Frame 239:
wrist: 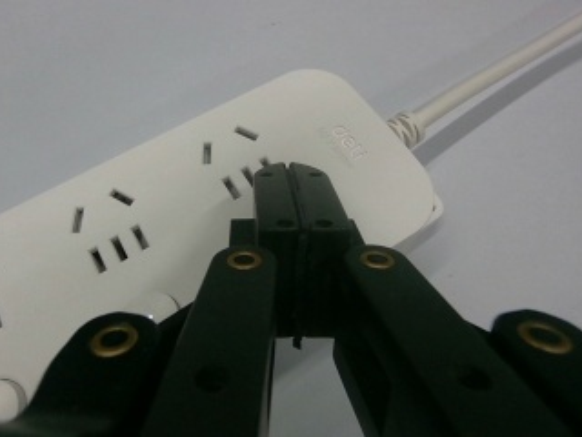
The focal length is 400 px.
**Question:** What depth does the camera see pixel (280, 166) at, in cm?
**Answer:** Pixel (280, 166) sits about 11.8 centimeters away.

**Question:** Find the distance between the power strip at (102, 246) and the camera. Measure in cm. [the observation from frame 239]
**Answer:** It's 10.6 centimeters away.

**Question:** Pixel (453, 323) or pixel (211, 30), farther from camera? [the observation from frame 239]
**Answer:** Pixel (211, 30) sits farther back.

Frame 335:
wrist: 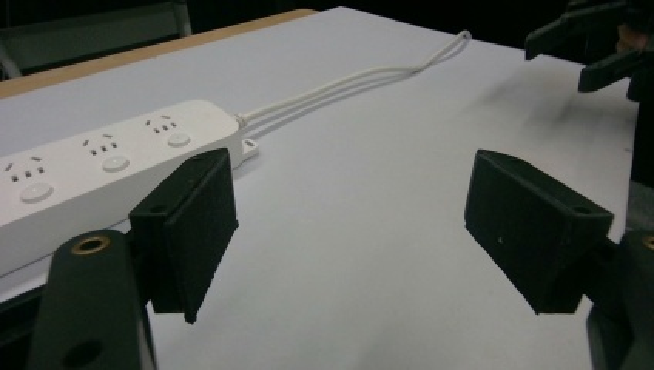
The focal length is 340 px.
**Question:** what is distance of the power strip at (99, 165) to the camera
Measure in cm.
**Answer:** About 21.0 centimeters.

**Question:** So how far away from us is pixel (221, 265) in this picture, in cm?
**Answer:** It's 19.6 centimeters away.

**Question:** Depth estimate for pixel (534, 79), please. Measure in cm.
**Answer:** It's about 43.9 centimeters away.

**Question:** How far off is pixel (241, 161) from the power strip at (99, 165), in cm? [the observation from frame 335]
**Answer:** About 9.4 centimeters.

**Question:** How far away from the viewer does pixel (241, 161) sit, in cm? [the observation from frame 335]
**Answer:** It's about 26.5 centimeters away.

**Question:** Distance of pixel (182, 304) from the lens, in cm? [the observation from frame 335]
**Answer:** About 7.7 centimeters from the camera.

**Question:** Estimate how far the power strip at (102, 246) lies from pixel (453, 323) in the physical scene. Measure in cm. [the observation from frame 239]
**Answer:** That's roughly 8.9 centimeters.

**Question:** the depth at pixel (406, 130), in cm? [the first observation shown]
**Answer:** Close to 14.0 centimeters.

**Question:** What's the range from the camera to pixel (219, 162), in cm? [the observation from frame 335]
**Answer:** The depth is 9.8 centimeters.

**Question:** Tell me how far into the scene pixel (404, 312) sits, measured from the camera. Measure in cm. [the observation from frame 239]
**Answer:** The camera is 6.6 centimeters from pixel (404, 312).

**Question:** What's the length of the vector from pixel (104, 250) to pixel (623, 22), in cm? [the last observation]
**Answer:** Around 43.1 centimeters.

